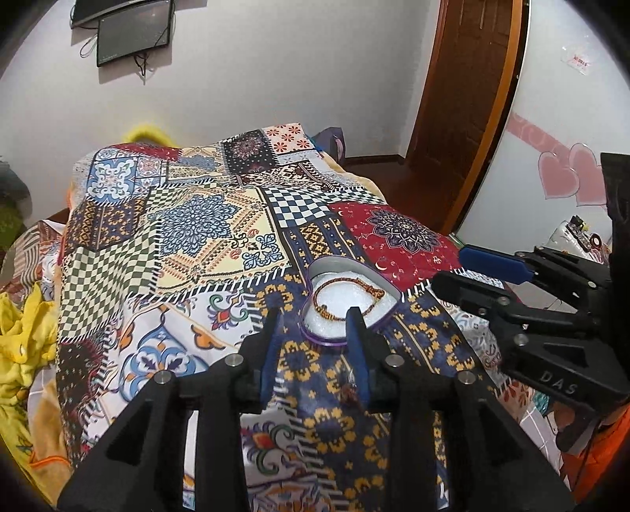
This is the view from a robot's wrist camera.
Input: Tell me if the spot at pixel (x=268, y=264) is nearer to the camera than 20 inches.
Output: Yes.
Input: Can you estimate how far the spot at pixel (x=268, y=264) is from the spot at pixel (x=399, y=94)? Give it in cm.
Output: ~202.0 centimeters.
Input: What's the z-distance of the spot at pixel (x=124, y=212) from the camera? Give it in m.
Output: ~0.376 meters.
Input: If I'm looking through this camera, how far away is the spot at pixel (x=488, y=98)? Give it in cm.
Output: ~109.5 centimeters.
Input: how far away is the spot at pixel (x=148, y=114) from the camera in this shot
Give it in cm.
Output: ~88.9 centimeters.
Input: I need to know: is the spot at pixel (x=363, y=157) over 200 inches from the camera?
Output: No.
